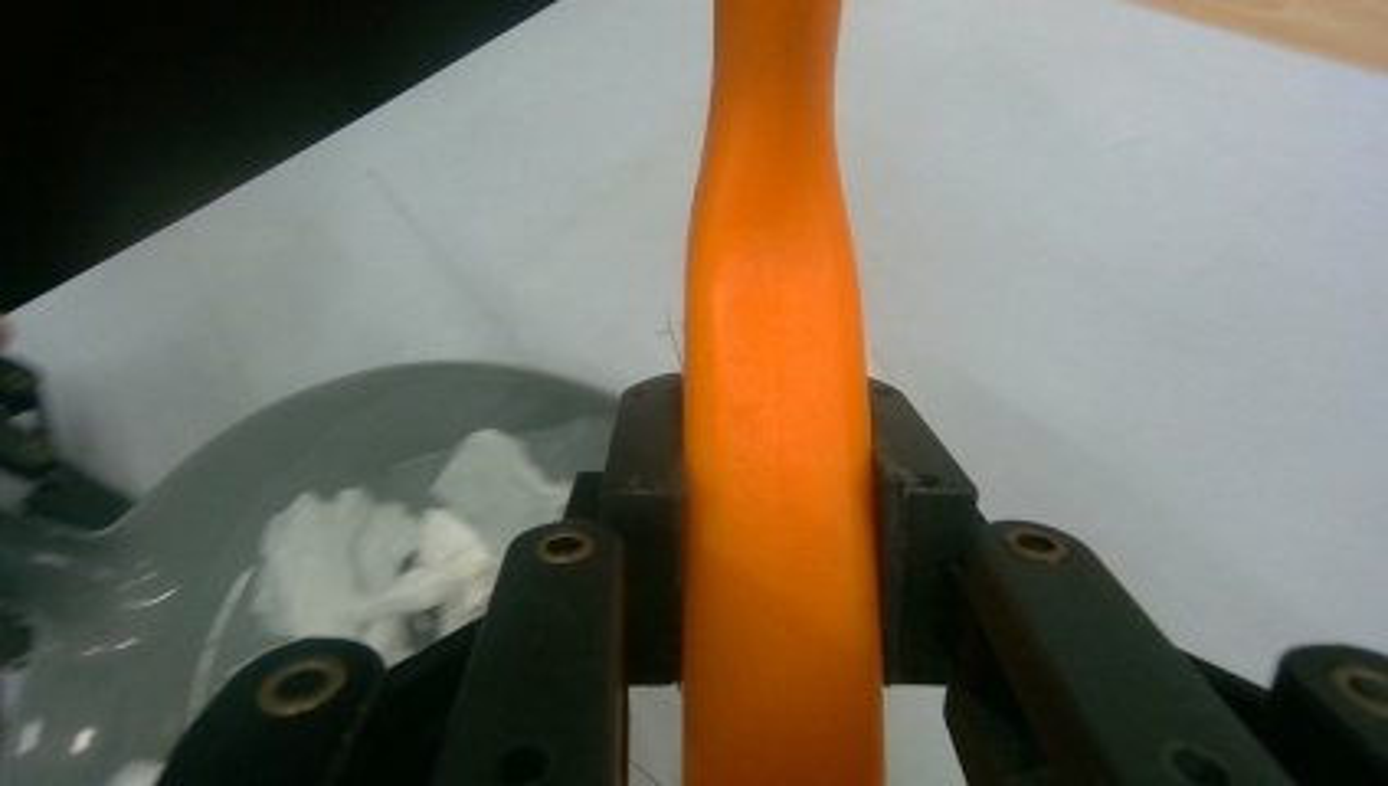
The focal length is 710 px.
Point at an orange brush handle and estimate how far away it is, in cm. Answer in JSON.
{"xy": [784, 630], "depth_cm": 7.9}
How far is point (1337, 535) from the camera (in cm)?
17.8
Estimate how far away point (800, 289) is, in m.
0.091
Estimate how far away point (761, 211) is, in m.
0.094
